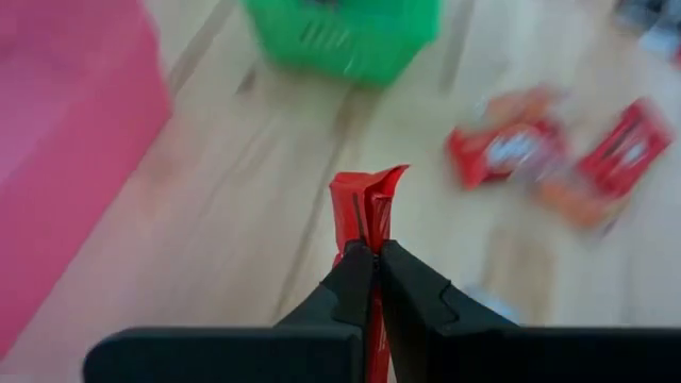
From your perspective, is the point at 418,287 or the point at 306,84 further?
the point at 306,84

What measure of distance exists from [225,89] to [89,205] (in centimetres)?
10.0

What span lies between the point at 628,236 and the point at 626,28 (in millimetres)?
189

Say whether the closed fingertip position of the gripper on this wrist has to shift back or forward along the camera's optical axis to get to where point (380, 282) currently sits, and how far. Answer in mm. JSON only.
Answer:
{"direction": "back", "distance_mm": 17}

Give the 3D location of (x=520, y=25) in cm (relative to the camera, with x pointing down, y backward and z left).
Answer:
(-13.5, -27.1, -14.1)

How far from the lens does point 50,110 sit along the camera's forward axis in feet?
0.42

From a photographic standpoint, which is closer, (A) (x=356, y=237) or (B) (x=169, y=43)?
(A) (x=356, y=237)

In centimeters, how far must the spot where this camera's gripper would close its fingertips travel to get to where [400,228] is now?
9.2

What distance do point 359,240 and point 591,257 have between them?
0.18 m

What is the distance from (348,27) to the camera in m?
0.18

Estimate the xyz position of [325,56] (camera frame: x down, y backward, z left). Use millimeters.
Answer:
(-84, -210, 11)

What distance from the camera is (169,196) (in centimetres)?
18.9

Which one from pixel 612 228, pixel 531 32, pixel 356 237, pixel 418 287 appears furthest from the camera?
pixel 531 32

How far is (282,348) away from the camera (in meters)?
0.04

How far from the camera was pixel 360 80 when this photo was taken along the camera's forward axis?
22.9 centimetres

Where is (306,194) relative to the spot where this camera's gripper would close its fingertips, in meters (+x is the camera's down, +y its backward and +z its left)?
(-0.019, -0.090, 0.031)

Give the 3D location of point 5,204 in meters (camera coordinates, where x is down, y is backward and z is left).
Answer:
(0.004, -0.122, 0.120)

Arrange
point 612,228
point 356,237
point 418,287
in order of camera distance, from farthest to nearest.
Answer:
1. point 612,228
2. point 356,237
3. point 418,287

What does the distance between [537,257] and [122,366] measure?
21.8 cm

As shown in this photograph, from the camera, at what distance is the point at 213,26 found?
23.4 centimetres

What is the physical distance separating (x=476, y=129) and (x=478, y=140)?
1.7 cm

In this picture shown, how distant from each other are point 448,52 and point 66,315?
0.28 metres

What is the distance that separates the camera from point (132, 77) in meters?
0.16

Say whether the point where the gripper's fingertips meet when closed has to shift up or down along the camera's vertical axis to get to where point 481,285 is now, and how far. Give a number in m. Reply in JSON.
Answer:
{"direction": "down", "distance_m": 0.032}

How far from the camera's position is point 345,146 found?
0.700 ft

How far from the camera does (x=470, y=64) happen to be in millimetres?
250
